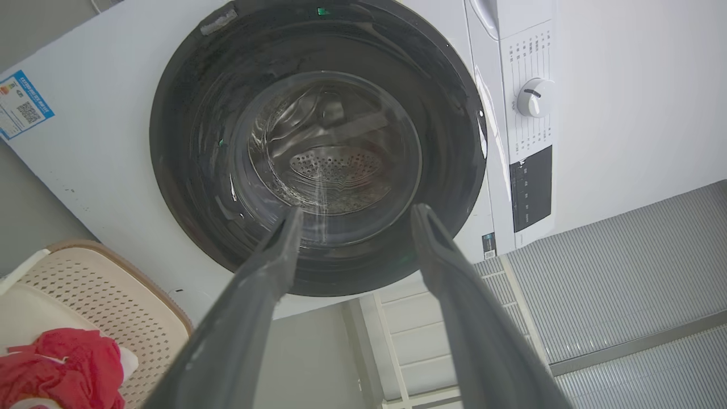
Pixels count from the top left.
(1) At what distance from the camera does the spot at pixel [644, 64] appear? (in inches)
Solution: 16.7 inches from the camera.
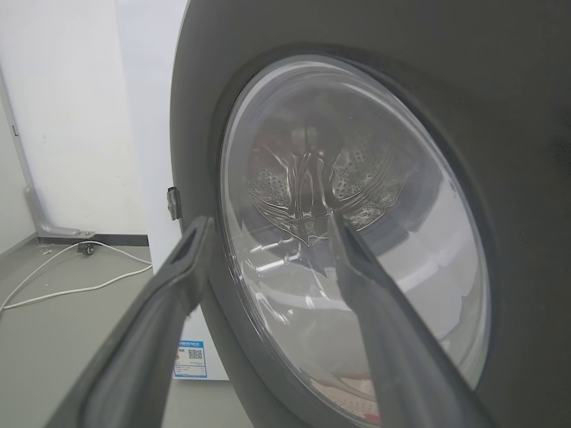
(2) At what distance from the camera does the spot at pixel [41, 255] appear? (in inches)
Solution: 43.0 inches from the camera.
